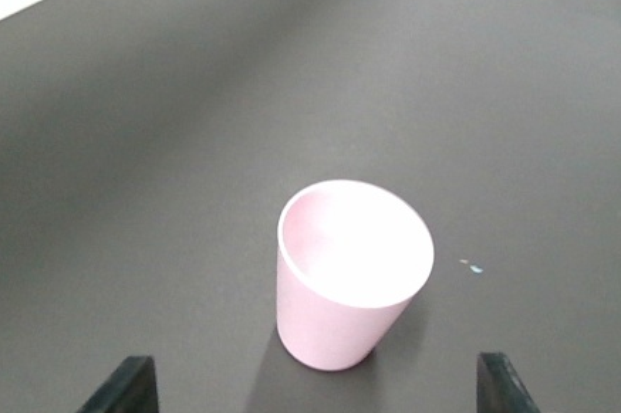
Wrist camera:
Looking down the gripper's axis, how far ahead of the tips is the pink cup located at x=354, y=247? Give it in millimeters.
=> 140 mm.
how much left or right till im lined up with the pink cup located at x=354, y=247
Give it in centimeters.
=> Right: 1.0 cm.
